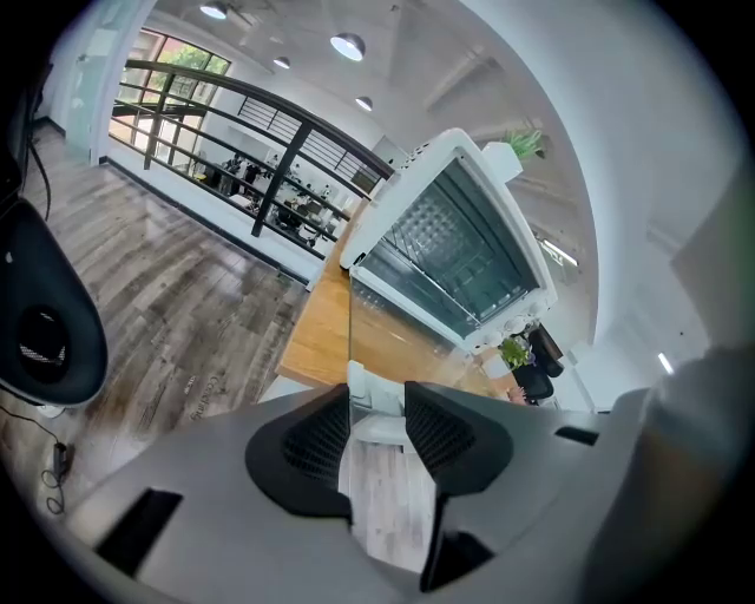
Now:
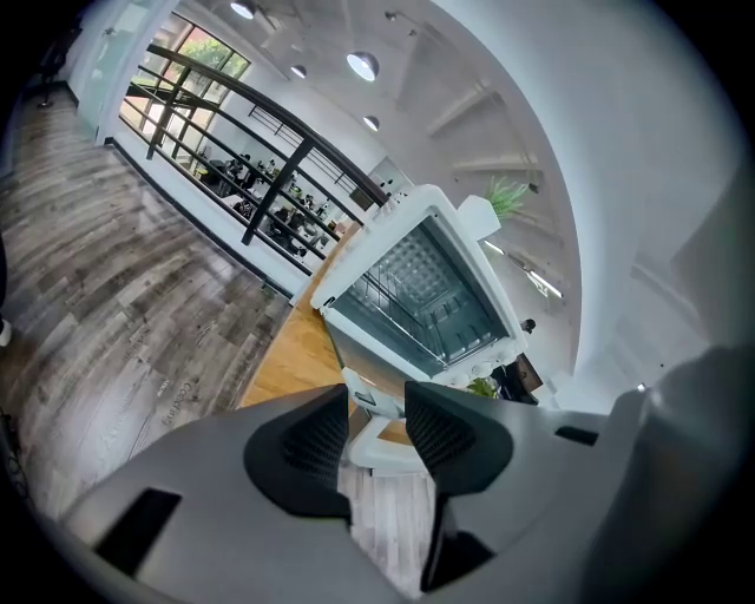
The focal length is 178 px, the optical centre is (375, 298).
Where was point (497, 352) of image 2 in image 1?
[529, 304]
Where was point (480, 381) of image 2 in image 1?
[511, 341]
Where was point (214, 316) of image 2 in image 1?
[233, 309]
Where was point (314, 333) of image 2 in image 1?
[346, 294]
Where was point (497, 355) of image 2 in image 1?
[529, 308]
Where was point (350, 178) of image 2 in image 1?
[354, 156]
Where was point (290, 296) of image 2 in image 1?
[306, 282]
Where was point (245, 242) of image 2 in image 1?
[256, 234]
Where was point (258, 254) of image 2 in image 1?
[270, 244]
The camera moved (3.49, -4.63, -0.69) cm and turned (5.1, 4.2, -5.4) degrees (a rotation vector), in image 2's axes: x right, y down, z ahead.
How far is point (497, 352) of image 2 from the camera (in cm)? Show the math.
Same point in image 1: (529, 304)
Lens distortion: too large to triangulate
Depth: about 34.4 cm
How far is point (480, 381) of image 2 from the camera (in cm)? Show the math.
Same point in image 1: (511, 341)
Lens distortion: too large to triangulate
Depth: about 46.8 cm
